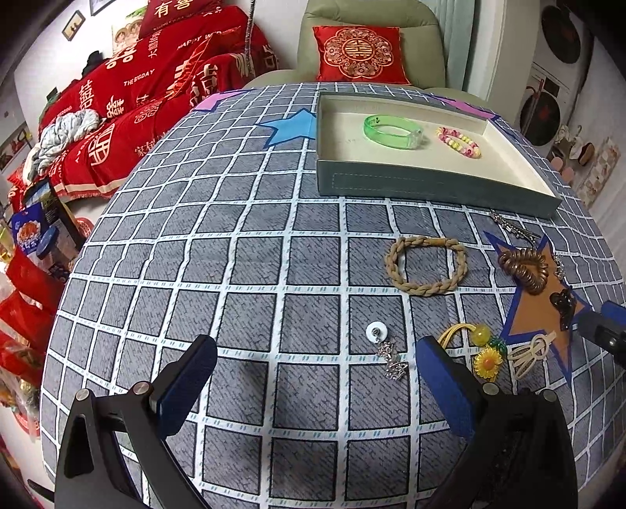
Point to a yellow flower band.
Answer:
[483,352]

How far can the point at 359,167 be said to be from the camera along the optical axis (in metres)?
0.17

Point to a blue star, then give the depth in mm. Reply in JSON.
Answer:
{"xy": [294, 125], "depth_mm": 284}

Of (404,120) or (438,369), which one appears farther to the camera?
(404,120)

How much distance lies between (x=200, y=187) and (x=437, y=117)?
0.36m

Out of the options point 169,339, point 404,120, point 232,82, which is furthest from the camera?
point 232,82

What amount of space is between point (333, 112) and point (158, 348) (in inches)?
13.99

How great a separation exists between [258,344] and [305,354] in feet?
0.09

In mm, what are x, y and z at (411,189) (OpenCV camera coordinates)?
(80, -66, 184)

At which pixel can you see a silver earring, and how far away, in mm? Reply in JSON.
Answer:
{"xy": [385, 351], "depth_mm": 127}

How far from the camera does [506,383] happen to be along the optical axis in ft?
0.35

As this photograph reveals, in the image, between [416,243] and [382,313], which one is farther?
[416,243]

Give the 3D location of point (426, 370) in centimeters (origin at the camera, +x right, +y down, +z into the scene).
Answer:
(5.0, 4.6, 9.4)

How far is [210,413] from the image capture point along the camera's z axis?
0.11 m

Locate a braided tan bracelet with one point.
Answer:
[425, 264]

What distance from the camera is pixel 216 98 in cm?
41.6

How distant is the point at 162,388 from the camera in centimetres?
6.3

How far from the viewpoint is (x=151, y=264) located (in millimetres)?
163

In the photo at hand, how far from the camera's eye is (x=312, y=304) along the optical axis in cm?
14.5

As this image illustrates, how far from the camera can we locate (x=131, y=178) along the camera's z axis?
0.24 m

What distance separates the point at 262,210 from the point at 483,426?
19.6 centimetres

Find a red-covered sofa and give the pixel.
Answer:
(137, 98)

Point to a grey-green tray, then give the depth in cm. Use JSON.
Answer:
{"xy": [430, 184], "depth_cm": 17.8}
